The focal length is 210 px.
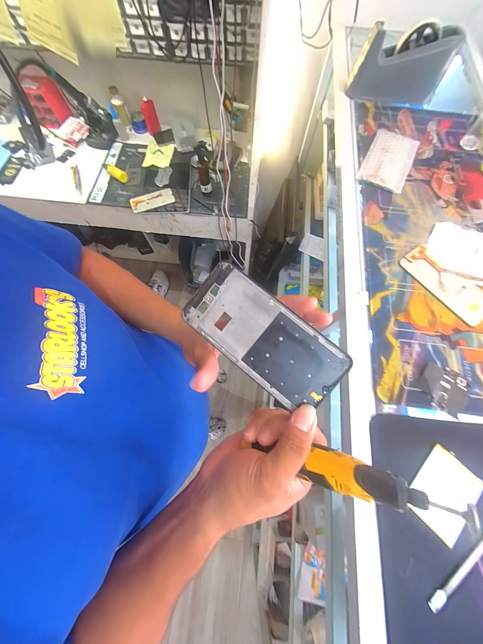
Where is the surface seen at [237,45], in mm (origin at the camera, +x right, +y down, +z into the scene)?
(-10, -796, 608)

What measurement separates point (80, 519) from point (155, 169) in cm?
101.3

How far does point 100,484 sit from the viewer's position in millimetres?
164

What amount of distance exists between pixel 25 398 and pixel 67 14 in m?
0.901

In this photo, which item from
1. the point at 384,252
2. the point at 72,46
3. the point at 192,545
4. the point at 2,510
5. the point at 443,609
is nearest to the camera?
the point at 2,510

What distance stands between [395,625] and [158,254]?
1682 mm

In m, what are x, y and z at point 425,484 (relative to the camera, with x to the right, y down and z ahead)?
(0.237, 0.210, 0.272)

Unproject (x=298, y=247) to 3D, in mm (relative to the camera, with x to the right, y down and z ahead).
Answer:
(238, -309, 873)

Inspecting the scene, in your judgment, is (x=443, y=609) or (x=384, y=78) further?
(x=384, y=78)

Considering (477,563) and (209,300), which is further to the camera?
(477,563)

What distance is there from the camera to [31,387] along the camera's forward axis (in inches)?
5.38

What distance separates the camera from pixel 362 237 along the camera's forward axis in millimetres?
393

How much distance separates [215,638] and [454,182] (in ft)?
6.500

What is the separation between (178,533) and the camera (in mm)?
195

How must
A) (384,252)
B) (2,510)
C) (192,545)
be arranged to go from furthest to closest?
(384,252), (192,545), (2,510)

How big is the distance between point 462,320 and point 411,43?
0.608 m

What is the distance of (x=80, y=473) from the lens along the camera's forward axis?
152mm

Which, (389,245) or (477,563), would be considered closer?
(477,563)

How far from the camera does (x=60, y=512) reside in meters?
0.136

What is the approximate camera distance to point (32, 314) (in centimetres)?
15.5

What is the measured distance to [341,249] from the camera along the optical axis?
1.346ft

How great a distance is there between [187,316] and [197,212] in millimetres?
683

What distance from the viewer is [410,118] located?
1.645 feet
